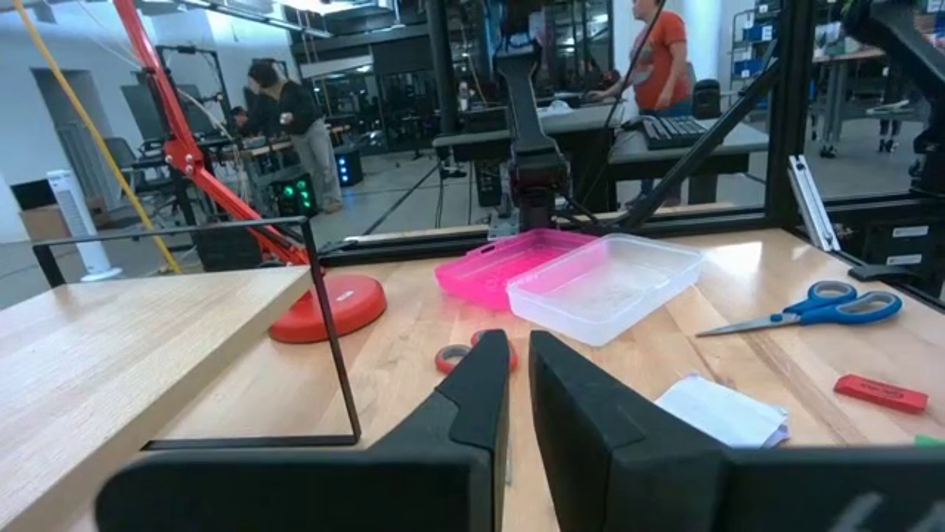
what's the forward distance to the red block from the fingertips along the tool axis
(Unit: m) 0.180
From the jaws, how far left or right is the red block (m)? 0.283 right
